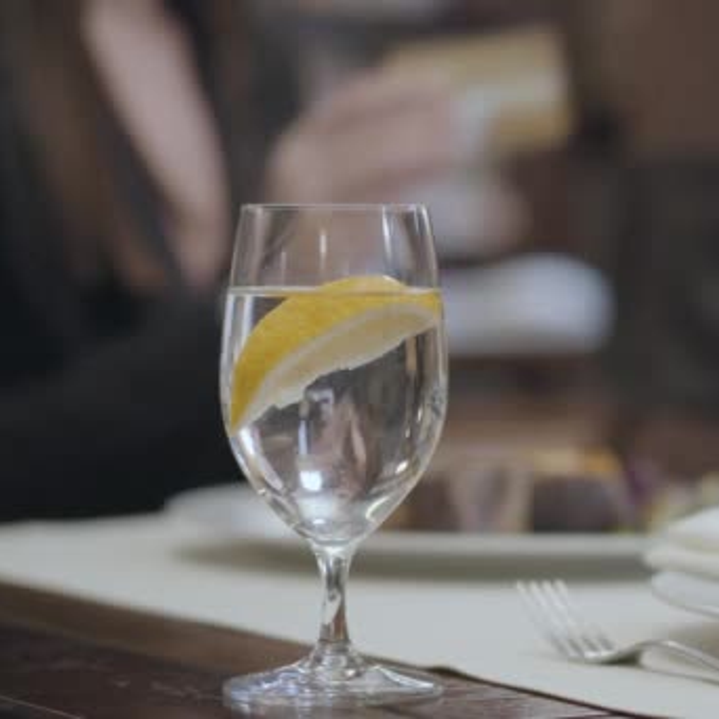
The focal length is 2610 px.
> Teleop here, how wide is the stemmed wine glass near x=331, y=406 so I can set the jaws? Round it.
0.08 m.
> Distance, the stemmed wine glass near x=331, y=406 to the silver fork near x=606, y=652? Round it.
0.14 m.
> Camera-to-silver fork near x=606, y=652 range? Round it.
0.95 m.
